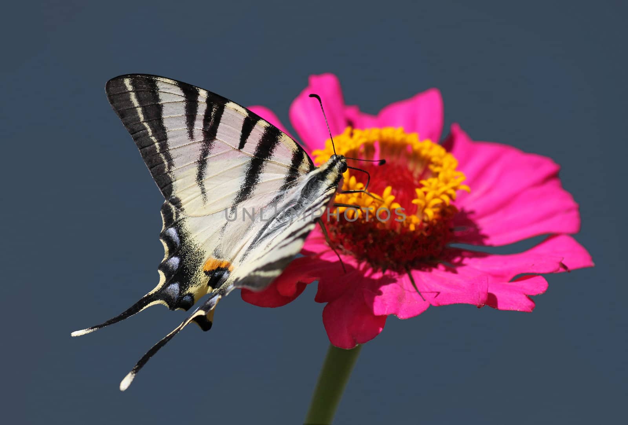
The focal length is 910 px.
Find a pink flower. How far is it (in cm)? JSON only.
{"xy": [430, 217], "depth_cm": 15.1}
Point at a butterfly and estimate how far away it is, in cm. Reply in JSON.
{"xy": [217, 190], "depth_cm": 14.6}
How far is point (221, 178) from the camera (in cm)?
14.7
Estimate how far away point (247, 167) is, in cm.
14.7
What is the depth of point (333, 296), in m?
0.140
